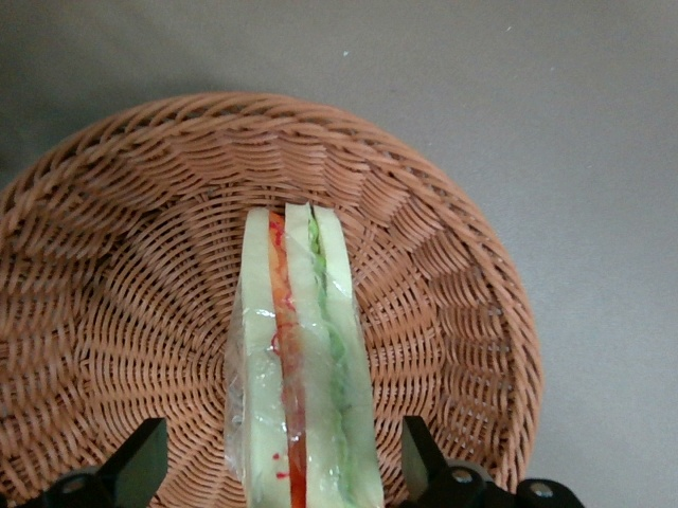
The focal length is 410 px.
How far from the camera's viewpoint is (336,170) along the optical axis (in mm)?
204

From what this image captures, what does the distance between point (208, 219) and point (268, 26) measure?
111 millimetres

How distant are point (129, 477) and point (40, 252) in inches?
5.80

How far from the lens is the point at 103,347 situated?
0.227 metres

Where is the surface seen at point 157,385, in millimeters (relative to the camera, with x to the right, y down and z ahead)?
(-105, 72, 233)

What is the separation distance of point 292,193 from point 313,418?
0.389ft

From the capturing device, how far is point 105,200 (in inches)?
8.09

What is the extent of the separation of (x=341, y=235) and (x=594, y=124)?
165 mm

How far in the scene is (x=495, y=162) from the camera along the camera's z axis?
240 millimetres

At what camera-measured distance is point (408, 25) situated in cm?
22.7

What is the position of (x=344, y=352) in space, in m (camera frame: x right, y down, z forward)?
(0.001, 0.040, 0.175)

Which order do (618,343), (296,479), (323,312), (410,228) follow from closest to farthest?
(296,479) → (323,312) → (410,228) → (618,343)

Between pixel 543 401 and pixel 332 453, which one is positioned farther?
pixel 543 401

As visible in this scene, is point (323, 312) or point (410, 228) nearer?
point (323, 312)

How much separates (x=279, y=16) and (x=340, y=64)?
0.042 meters

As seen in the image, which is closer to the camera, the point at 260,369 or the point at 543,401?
the point at 260,369

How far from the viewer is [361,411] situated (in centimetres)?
16.7

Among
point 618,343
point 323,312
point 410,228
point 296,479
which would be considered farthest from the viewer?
point 618,343

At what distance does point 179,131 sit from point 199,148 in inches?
0.57

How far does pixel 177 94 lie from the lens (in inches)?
8.96

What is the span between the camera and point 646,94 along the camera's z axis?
237 millimetres

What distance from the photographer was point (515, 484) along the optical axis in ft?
0.328

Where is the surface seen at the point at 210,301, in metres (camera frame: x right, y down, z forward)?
(-0.074, 0.024, 0.231)
